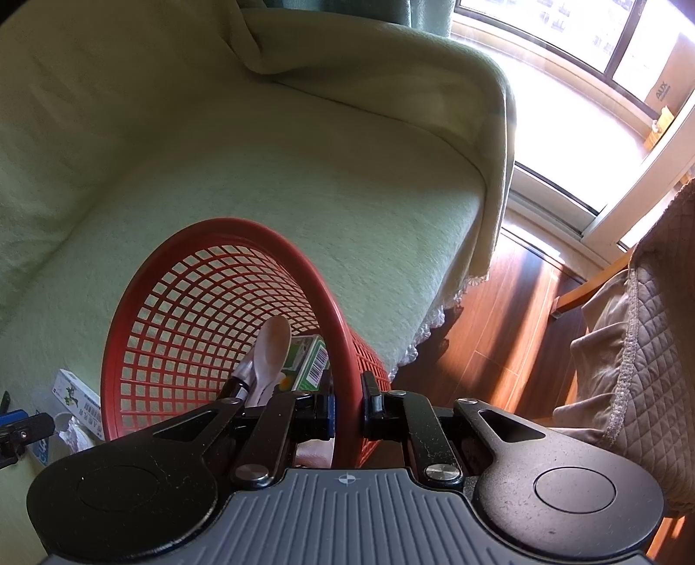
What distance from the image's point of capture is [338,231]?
314mm

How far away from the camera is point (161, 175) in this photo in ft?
1.106

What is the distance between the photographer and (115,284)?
0.928 feet

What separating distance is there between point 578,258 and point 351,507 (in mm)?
1253

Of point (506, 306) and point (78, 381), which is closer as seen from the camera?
point (78, 381)

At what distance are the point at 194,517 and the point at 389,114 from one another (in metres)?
0.492

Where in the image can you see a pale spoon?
[272,348]

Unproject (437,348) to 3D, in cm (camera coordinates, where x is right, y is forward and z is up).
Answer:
(25.7, 79.3, -8.4)

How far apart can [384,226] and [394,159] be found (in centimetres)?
11.1

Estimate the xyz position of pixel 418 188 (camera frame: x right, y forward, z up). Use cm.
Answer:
(9.3, 34.2, 14.8)

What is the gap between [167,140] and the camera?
0.362 m

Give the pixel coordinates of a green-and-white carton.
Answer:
(311,363)

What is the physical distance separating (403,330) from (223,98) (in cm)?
45.0

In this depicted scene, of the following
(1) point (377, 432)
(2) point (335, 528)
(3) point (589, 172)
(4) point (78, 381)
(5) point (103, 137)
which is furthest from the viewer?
(3) point (589, 172)

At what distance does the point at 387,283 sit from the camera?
29.5cm

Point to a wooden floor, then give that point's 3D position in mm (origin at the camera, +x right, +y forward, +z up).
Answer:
(508, 348), at (481, 802, -91)

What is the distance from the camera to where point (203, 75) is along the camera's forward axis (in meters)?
0.396

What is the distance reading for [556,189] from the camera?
0.830 metres

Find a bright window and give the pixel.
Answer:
(565, 65)

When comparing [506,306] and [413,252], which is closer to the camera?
[413,252]

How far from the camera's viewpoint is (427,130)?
0.386 m

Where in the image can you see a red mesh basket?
(183, 304)

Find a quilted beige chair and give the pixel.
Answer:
[643,348]
